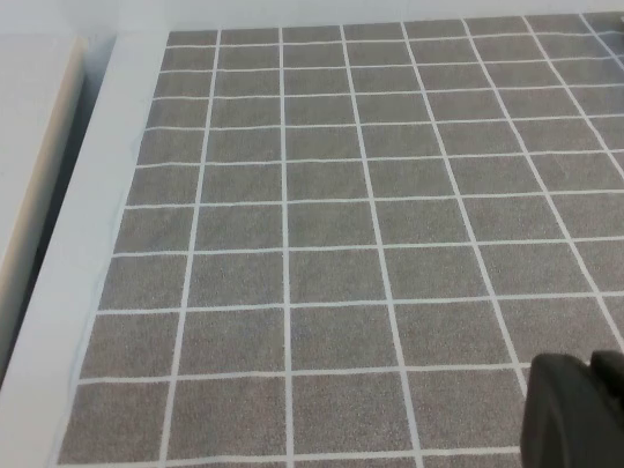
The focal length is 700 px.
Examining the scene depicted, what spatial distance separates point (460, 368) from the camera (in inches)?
11.83

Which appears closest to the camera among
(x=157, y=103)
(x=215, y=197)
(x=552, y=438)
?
(x=552, y=438)

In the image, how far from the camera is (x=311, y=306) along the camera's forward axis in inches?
12.97

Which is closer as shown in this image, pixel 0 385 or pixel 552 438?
pixel 552 438

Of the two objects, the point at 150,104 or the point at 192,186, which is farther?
the point at 150,104

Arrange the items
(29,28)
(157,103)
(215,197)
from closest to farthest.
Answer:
(215,197)
(157,103)
(29,28)

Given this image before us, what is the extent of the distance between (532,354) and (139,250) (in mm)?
199

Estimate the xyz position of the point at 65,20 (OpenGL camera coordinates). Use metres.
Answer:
(-0.194, 0.168, -0.549)

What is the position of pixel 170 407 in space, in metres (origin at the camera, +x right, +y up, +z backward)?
(-0.058, -0.071, -0.289)

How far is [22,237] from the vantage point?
37.8 centimetres

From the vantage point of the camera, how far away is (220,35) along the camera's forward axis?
1.827 ft

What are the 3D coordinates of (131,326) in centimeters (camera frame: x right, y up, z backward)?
(-8.4, -4.3, -32.3)

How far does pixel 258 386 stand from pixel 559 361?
0.667 ft

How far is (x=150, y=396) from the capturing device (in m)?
0.293

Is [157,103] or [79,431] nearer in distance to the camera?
[79,431]

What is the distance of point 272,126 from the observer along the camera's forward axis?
1.482 feet

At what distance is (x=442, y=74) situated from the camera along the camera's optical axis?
501 mm

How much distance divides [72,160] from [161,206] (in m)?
0.112

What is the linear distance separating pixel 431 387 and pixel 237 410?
8.1cm

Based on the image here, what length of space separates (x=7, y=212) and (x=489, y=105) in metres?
0.307

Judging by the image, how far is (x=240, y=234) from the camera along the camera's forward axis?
1.218 feet

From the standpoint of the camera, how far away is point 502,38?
0.542m

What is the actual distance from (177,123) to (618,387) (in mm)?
395
